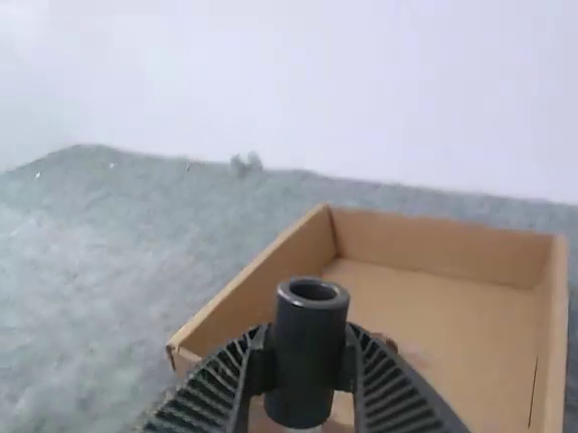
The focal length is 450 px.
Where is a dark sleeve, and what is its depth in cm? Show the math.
Location: (305, 367)
Endpoints: (297, 428), (316, 278)
Size in pixels = sqrt((316 - 297)^2 + (428 - 278)^2) = 151 px
Actual size ≈ 3.8 cm
Distance = focal length * actual size / size in pixels = 450 * 3.8 / 151 = 11.3 cm
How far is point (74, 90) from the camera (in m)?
0.556
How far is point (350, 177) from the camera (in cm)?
44.9
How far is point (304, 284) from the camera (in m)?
0.120
